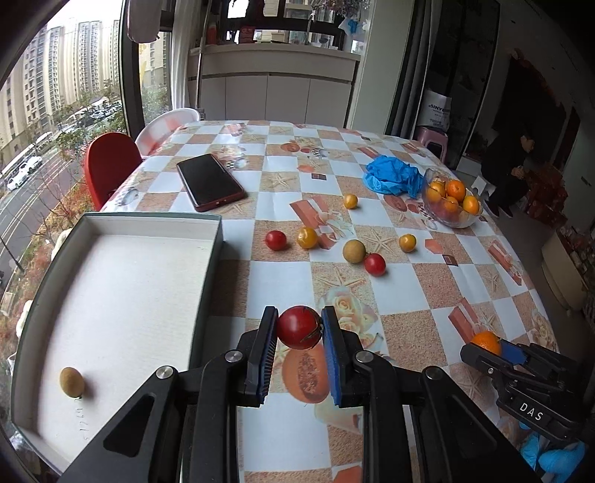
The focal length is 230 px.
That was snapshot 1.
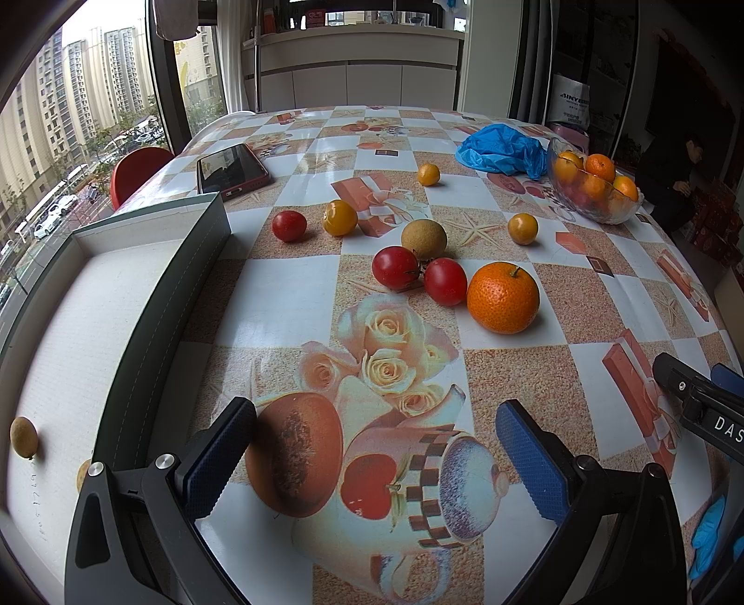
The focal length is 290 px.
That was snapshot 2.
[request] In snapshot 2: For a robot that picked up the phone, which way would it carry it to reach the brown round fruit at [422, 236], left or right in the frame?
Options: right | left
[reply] right
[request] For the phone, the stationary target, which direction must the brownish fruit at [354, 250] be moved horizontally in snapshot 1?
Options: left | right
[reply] left
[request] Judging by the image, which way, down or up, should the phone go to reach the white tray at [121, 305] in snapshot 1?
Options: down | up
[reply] down
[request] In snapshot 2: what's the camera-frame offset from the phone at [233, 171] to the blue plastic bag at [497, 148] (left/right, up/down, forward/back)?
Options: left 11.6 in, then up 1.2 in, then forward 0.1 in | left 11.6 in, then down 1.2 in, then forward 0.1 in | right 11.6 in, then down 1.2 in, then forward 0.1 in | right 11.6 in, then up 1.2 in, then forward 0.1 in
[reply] right 11.6 in, then up 1.2 in, then forward 0.1 in
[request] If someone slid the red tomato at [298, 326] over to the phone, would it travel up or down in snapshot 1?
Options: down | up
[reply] up
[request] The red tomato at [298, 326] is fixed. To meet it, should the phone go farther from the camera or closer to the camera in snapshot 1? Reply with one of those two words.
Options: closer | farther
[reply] closer
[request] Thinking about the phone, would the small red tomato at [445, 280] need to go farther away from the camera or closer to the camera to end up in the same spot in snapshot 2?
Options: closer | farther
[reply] farther
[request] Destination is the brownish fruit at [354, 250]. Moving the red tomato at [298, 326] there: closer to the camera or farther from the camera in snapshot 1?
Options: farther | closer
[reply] farther
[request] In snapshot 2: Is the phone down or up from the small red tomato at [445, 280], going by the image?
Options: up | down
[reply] up
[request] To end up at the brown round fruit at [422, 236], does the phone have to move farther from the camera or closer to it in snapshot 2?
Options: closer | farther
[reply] closer
